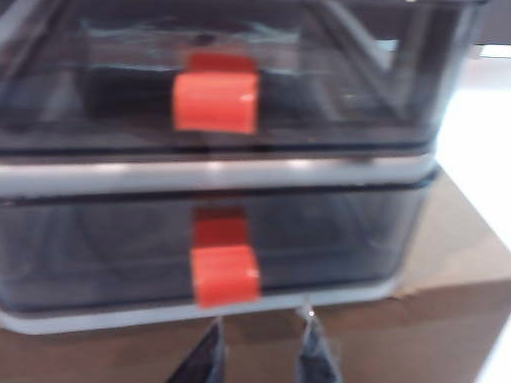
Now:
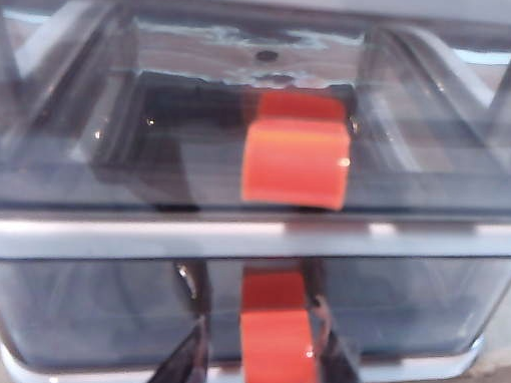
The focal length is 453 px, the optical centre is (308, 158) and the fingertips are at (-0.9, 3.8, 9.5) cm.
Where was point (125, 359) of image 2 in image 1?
[100, 299]
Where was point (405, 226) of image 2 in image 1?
[316, 160]
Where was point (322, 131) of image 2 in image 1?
[234, 76]
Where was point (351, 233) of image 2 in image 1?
[271, 166]
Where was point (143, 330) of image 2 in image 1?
[112, 272]
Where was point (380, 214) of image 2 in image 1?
[295, 151]
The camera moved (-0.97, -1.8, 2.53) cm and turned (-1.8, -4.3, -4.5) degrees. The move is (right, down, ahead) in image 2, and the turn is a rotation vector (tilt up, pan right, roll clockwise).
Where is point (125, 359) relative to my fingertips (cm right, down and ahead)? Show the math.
Match in image 1: (100, 299)
Lens distortion: small
With the camera's turn undone = (100, 299) rotated by (1.8, 4.3, 4.5) degrees = (132, 265)
Shift in y = 265 - 359 = -94 px
Pixels from centre = 265 - 158 = 107 px
Depth = (focal length · move down - pixels from centre · move ahead) / shift = (453 · (-1.8) - 107 · 2.53) / (-94) = (-815.4 - 270.71) / (-94) = -1086.11 / (-94) = 11.6 cm
Right of the camera = (x - centre x) · depth / focal length = (125 - 308) · 11.6 / 453 = -4.7 cm
Down from the camera = (y - centre y) · depth / focal length = (359 - 158) · 11.6 / 453 = 5.1 cm
From the fingertips = (right, down, depth) - fingertips = (-4.7, 5.1, 11.6) - (-0.9, 3.8, 9.5) = (-3.8, 1.3, 2.1) cm
Between the fingers? no
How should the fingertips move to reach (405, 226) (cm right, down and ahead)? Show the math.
Match in image 1: (316, 160)
Lens distortion: small
With the camera's turn undone = (316, 160) rotated by (1.8, 4.3, 4.5) degrees = (350, 148)
Shift in y = 148 - 226 = -78 px
Pixels from centre = 148 - 158 = -10 px
Depth = (focal length · move down - pixels from centre · move ahead) / shift = (453 · (-1.8) - (-10) · 2.53) / (-78) = (-815.4 - (-25.3)) / (-78) = -790.1 / (-78) = 10.1 cm
Right of the camera = (x - centre x) · depth / focal length = (405 - 308) · 10.1 / 453 = 2.2 cm
Down from the camera = (y - centre y) · depth / focal length = (226 - 158) · 10.1 / 453 = 1.5 cm
From the fingertips = (right, down, depth) - fingertips = (2.2, 1.5, 10.1) - (-0.9, 3.8, 9.5) = (3.1, -2.3, 0.6) cm
Between the fingers? no
